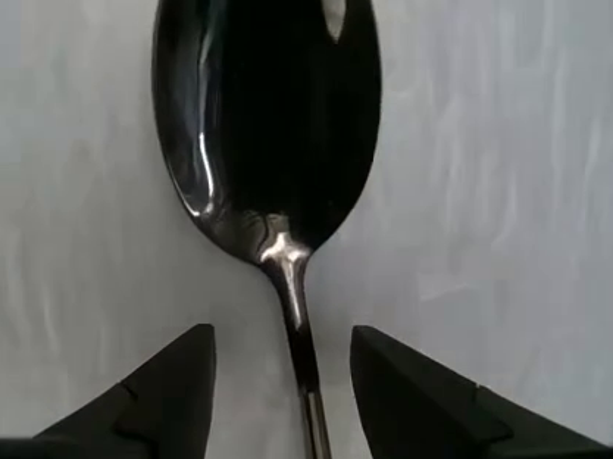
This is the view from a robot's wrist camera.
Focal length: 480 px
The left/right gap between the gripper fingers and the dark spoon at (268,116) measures 0.4 centimetres left.
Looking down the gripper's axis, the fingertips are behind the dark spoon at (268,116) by 0.6 centimetres.
